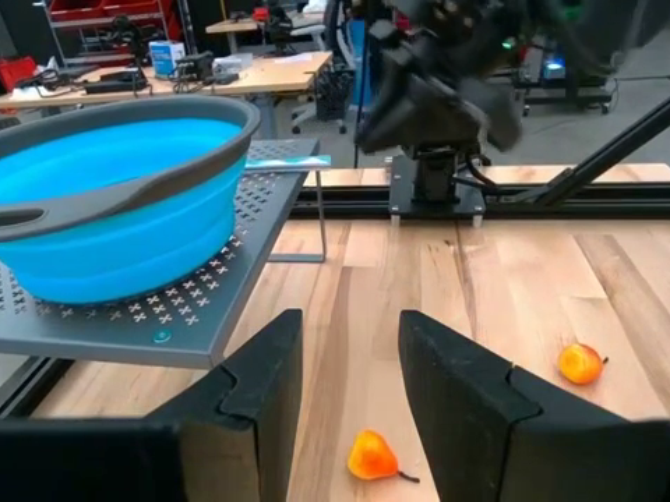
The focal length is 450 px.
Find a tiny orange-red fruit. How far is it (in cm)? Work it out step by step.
Pixel: (579, 357)
Edge pixels: (566, 377), (594, 350)
Apparent size = √((594 − 566)² + (377 − 350)²) = 39 px
Physical size ≈ 3.1 cm
Depth = focal length × physical size ÷ apparent size = 450 × 3.1 ÷ 39 = 35.8 cm
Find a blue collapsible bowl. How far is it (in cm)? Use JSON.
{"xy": [90, 193], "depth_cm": 19.1}
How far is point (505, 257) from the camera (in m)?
0.531
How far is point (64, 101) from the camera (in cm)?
192.6
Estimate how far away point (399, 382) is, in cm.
39.1
